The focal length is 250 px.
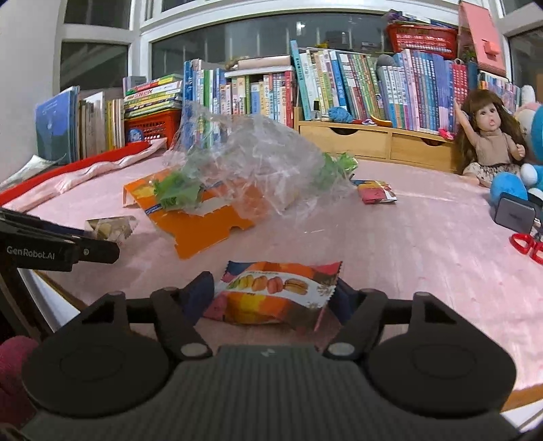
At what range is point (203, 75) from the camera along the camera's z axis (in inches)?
25.65

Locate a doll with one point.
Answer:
(489, 142)

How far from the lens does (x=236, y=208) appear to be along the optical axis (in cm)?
20.4

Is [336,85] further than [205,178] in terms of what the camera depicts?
Yes

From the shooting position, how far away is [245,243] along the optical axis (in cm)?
22.7

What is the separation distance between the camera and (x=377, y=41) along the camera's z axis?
691 mm

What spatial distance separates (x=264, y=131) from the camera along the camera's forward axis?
0.208 metres

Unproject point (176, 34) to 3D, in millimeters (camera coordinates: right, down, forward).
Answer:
(-392, -779, 825)

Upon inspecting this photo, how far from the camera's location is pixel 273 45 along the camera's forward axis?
0.815 m

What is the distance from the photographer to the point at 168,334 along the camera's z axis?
0.062 meters

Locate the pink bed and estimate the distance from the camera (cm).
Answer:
(424, 237), 22.4 cm

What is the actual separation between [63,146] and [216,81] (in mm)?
478

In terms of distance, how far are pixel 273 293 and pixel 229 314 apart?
0.030 m

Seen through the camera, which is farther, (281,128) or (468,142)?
(468,142)

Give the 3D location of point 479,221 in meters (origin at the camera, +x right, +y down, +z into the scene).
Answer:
(0.284, 0.007, 0.252)

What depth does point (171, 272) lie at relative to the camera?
18.6cm

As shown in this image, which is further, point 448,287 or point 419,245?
point 419,245

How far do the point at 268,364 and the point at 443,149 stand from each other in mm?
689

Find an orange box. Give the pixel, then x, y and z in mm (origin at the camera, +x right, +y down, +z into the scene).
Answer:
(204, 220), at (-56, 4, 218)

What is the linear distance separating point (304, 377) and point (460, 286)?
17.7 centimetres

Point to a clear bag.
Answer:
[255,159]
